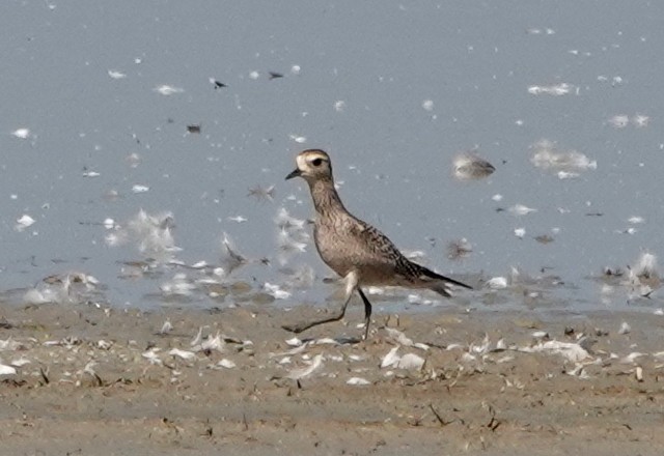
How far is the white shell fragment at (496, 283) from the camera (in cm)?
1440.6
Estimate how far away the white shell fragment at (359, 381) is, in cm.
1132.0
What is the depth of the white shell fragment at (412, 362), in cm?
1165.6
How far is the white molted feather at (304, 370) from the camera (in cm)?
1147.7
